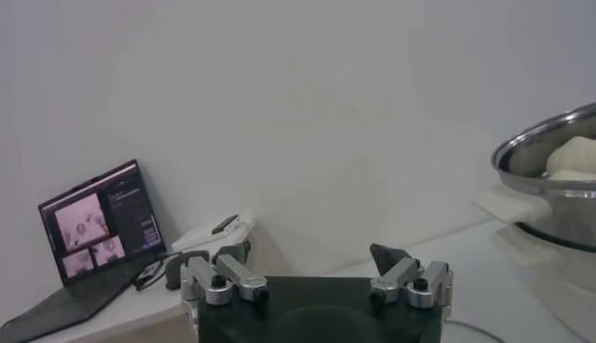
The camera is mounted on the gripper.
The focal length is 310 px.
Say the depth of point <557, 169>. Maybe 0.422 m.
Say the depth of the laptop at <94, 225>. Maybe 0.825 m.
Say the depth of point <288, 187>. Maybe 0.743 m.
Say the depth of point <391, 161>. Maybe 0.690 m.
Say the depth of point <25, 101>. Maybe 0.816 m.
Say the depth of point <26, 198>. Maybe 0.878 m.
